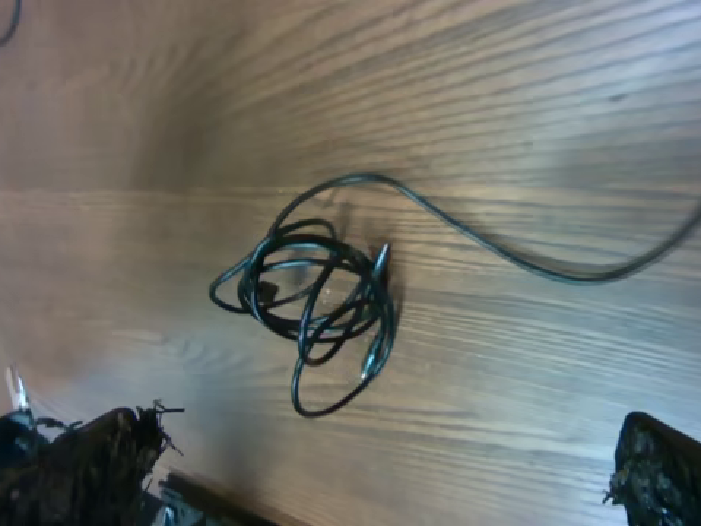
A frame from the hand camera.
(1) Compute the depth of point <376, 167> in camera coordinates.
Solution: about 0.327 metres
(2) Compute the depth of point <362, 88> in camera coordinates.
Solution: about 0.316 metres
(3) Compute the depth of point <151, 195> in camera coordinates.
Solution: about 0.485 metres
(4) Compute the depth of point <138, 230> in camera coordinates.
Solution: about 0.517 metres
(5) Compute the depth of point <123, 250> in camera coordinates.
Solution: about 0.546 metres
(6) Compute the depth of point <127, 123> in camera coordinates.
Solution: about 0.474 metres
